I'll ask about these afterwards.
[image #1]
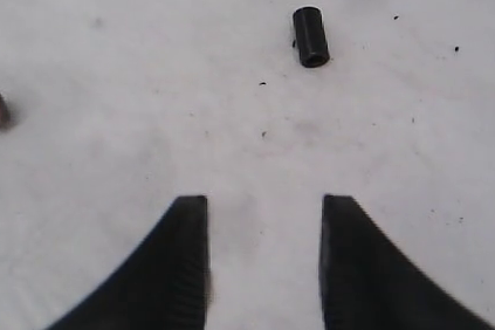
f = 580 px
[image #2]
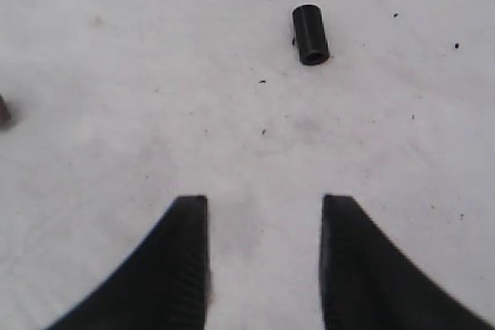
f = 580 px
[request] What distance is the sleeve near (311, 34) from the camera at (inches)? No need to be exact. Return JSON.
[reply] {"value_in": 13}
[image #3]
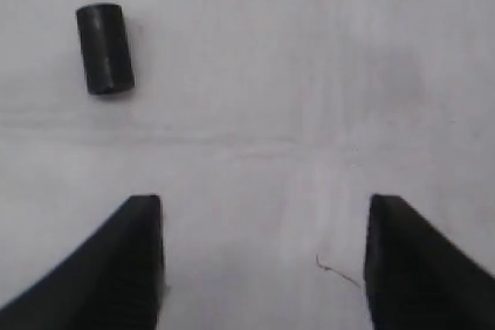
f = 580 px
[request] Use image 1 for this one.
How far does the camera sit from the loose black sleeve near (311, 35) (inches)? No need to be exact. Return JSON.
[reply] {"value_in": 13}
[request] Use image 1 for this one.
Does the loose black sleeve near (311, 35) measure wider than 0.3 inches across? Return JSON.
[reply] {"value": true}
